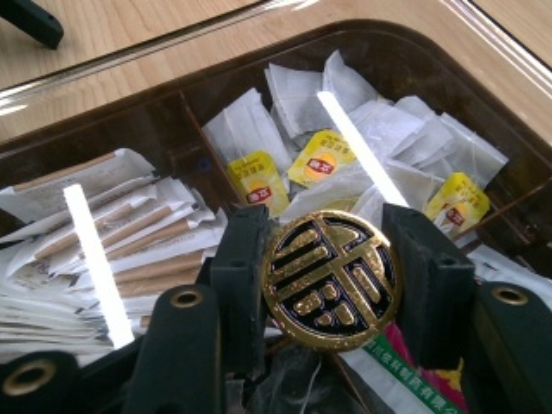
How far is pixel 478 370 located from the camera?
0.220ft

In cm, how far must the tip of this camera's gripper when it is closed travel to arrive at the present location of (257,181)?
7.7

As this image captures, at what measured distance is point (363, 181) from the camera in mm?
161

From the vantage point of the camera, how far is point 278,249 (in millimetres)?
90

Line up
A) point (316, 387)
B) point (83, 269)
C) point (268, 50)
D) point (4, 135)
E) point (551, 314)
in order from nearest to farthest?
1. point (551, 314)
2. point (316, 387)
3. point (83, 269)
4. point (268, 50)
5. point (4, 135)

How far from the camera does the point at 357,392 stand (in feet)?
0.40

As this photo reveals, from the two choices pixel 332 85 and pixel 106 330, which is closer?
pixel 106 330

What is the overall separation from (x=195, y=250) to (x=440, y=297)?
0.364 feet

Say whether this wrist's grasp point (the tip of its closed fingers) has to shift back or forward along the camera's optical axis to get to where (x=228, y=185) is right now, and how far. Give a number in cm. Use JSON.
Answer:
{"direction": "forward", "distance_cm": 5.9}

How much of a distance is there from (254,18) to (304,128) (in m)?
0.16

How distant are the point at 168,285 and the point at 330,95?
0.12 metres

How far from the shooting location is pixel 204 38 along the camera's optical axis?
0.29 metres

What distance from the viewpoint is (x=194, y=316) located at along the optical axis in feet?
0.21

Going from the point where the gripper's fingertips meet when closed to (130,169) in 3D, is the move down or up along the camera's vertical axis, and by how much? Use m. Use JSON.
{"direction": "up", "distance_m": 0.024}

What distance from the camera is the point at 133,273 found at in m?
0.15

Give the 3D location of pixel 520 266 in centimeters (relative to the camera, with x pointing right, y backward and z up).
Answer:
(12.1, -17.9, -2.9)

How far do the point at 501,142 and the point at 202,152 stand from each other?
0.495 feet

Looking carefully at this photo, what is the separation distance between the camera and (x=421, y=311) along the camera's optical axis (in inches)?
2.92

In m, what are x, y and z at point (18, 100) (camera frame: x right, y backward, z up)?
(-0.173, -0.258, 0.071)

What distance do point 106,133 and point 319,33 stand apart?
121 millimetres

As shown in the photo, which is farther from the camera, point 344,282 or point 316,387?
point 316,387

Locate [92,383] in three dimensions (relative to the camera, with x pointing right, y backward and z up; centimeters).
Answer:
(-3.0, -6.2, -2.9)

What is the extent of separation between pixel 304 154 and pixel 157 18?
200 millimetres

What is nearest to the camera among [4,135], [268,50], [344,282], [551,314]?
[551,314]

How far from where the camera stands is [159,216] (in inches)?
6.90

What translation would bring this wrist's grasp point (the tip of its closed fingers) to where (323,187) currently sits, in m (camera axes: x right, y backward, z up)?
(0.006, -0.044, 0.015)

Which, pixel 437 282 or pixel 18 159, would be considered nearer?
pixel 437 282
